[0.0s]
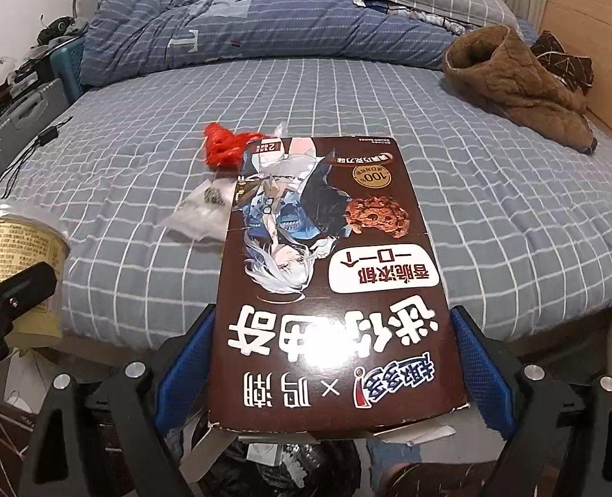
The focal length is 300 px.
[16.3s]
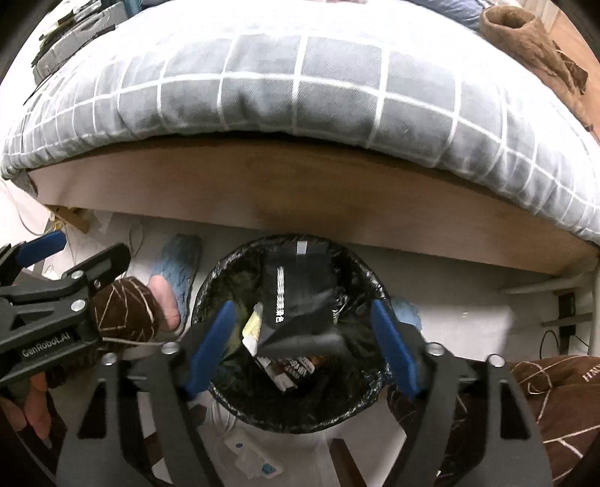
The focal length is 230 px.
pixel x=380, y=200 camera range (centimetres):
22.0
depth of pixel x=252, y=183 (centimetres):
22.4
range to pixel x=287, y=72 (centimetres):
10.6
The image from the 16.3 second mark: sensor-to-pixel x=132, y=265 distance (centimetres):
55.2
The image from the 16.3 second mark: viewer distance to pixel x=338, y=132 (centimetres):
13.1
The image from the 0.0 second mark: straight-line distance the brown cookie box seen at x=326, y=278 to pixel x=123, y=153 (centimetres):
56.7
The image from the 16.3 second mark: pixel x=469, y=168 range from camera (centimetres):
13.0
